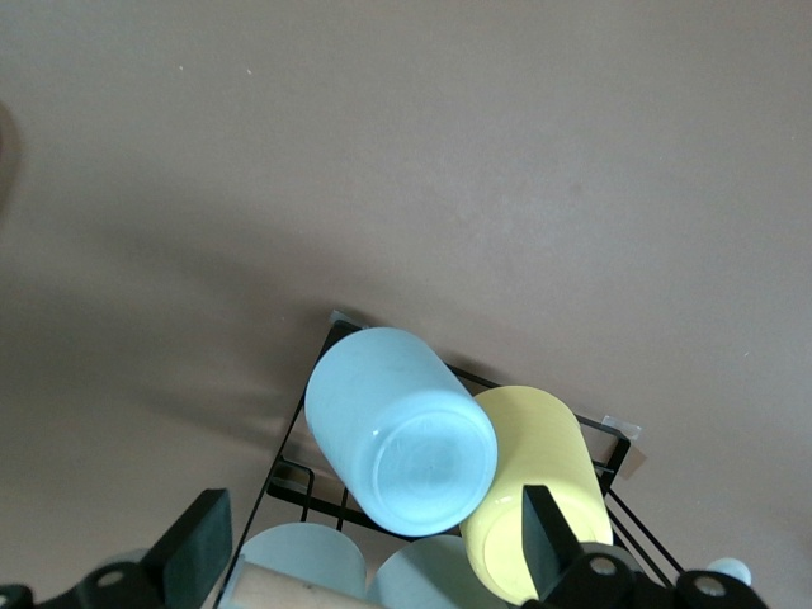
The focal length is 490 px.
the light blue cup @ x=399, y=428 aperture needed = 6.1 cm.
the light blue cup @ x=399, y=428 range from camera = 18.5 cm.
physical length of the light blue cup @ x=399, y=428 = 9.5 cm.
